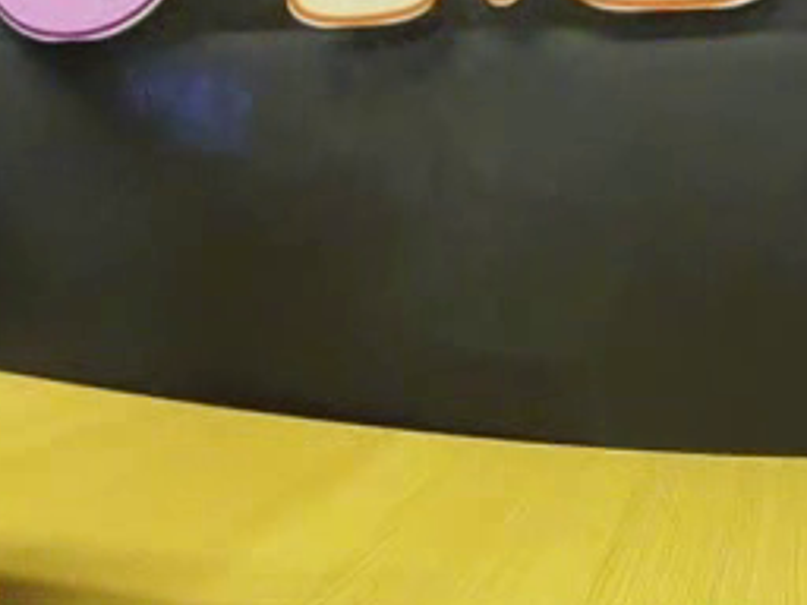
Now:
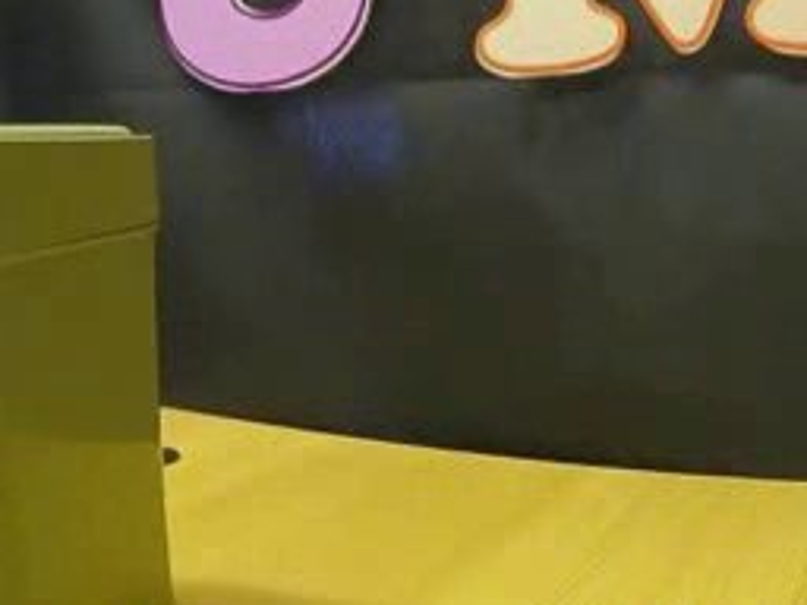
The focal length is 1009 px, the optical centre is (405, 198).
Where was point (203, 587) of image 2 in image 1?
[9, 549]
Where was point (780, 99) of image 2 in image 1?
[596, 56]
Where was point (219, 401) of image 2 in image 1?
[18, 359]
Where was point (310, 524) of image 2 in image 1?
[111, 485]
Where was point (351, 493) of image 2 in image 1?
[147, 453]
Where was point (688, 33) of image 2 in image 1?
out of view
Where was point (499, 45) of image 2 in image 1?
out of view
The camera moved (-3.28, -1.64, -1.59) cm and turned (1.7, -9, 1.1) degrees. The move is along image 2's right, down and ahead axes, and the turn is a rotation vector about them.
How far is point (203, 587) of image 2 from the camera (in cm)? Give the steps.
In image 1: (9, 549)
Lens distortion: too large to triangulate
Depth ≈ 54.9 cm
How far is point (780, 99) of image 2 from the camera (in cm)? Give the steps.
In image 1: (596, 56)
Lens distortion: too large to triangulate
Depth ≈ 71.6 cm
